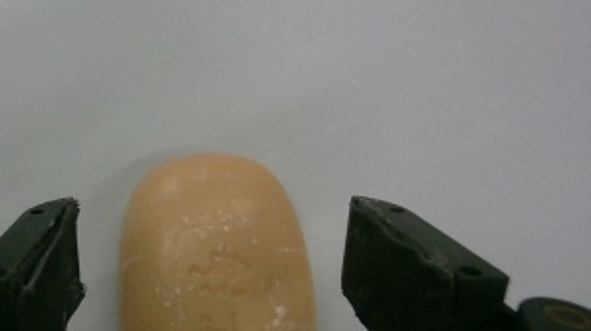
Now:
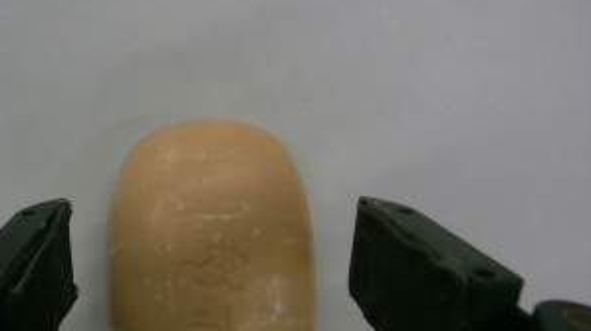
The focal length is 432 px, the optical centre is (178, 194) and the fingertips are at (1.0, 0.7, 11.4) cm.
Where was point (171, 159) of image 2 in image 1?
[176, 181]
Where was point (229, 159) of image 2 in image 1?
[226, 179]
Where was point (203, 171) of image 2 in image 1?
[204, 189]
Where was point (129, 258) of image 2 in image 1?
[140, 270]
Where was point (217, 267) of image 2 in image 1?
[221, 273]
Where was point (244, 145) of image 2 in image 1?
[239, 169]
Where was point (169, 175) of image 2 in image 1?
[174, 193]
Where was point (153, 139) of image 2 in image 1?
[158, 170]
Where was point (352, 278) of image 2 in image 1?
[344, 277]
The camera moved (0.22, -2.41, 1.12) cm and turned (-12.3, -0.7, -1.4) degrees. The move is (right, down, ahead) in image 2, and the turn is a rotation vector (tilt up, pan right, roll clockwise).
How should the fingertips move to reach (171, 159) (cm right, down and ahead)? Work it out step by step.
In image 1: (176, 181)
Lens distortion: small
With the camera's turn undone = (176, 181) rotated by (12.3, 0.7, 1.4) degrees = (183, 86)
Shift in y = 86 - 159 = -73 px
Pixels from centre = 86 - 194 = -108 px
Depth = (focal length × move down - pixels from centre × move ahead) / shift = (432 × (-2.41) - (-108) × 1.12) / (-73) = (-1041.12 - (-120.96)) / (-73) = -920.16 / (-73) = 12.6 cm
Right of the camera = (x - centre x) × depth / focal length = (171 - 178) × 12.6 / 432 = -0.2 cm
Down from the camera = (y - centre y) × depth / focal length = (159 - 194) × 12.6 / 432 = -1.0 cm
From the fingertips = (right, down, depth) - fingertips = (-0.2, -1.0, 12.6) - (1.0, 0.7, 11.4) = (-1.2, -1.7, 1.2) cm
Between the fingers? no
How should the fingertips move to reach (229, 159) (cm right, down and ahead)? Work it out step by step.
In image 1: (226, 179)
Lens distortion: small
With the camera's turn undone = (226, 179) rotated by (12.3, 0.7, 1.4) degrees = (234, 85)
Shift in y = 85 - 159 = -74 px
Pixels from centre = 85 - 194 = -109 px
Depth = (focal length × move down - pixels from centre × move ahead) / shift = (432 × (-2.41) - (-109) × 1.12) / (-74) = (-1041.12 - (-122.08)) / (-74) = -919.04 / (-74) = 12.4 cm
Right of the camera = (x - centre x) × depth / focal length = (229 - 178) × 12.4 / 432 = 1.5 cm
Down from the camera = (y - centre y) × depth / focal length = (159 - 194) × 12.4 / 432 = -1.0 cm
From the fingertips = (right, down, depth) - fingertips = (1.5, -1.0, 12.4) - (1.0, 0.7, 11.4) = (0.5, -1.7, 1.0) cm
Between the fingers? no
